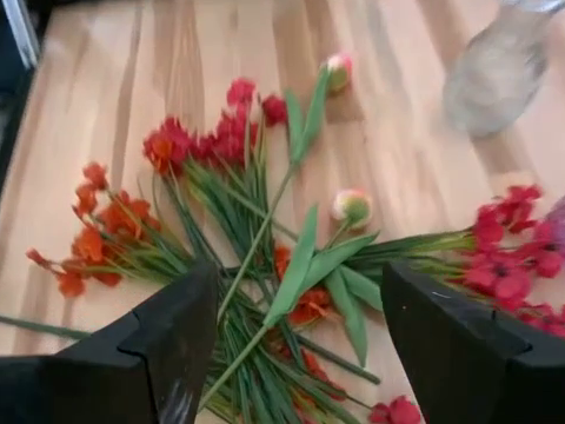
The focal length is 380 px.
Please report the distance between the lens and the spot at pixel (372,250). I need it in centimeters.
Answer:
31.6 cm
What's the additional depth of the spot at pixel (336,152) compared with the spot at pixel (345,349)? I need it in centimeters.
Answer:
8.7 cm
Straight-line distance, the spot at pixel (372,250) to the spot at pixel (454,342)? I need it in centimeters.
Answer:
24.7 cm
Camera-to-spot at pixel (454,342) range? I need it in centimeters.
Answer:
7.2 cm
Work out how much farther the spot at pixel (354,203) lies from the camera than the spot at pixel (460,300) does. I need it in centimeters.
Answer:
26.4 cm
